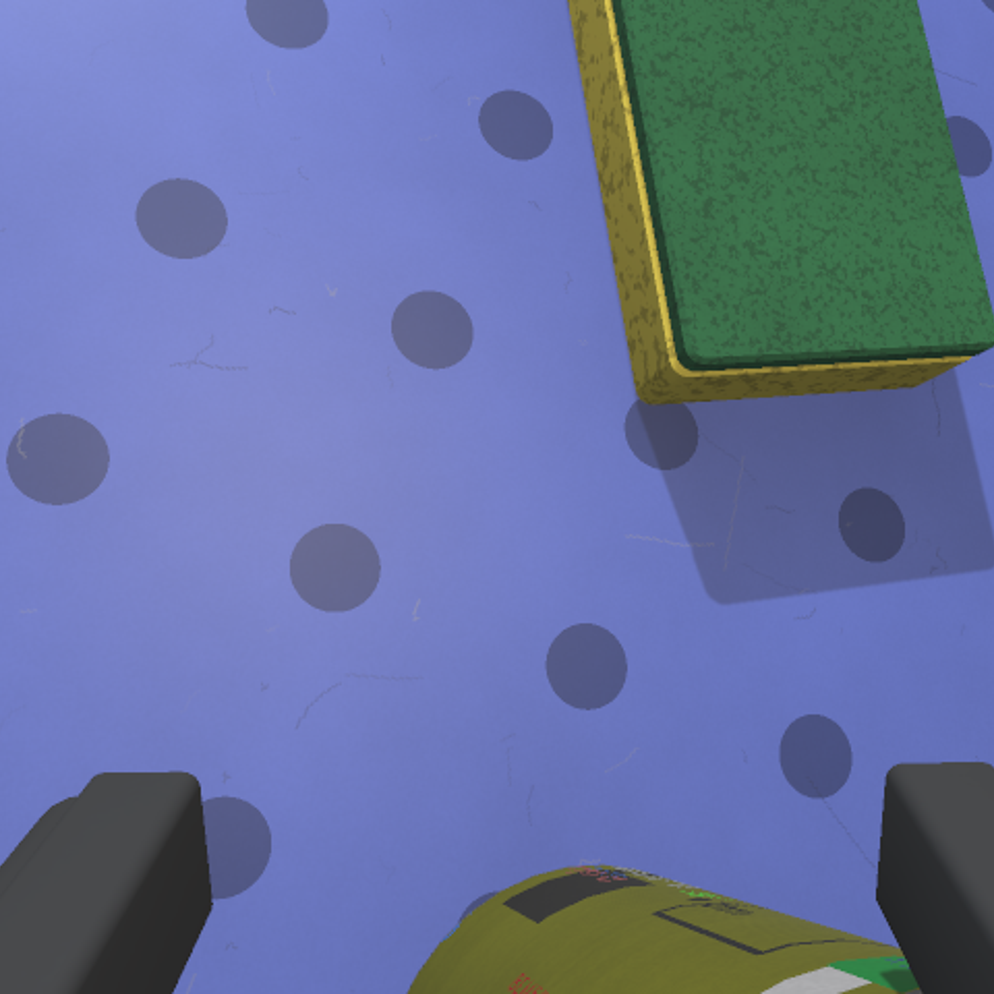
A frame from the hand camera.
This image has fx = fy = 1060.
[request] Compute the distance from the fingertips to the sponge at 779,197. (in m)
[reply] about 0.148m
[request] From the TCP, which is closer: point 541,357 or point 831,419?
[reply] point 541,357
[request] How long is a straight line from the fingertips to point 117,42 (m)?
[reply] about 0.179m
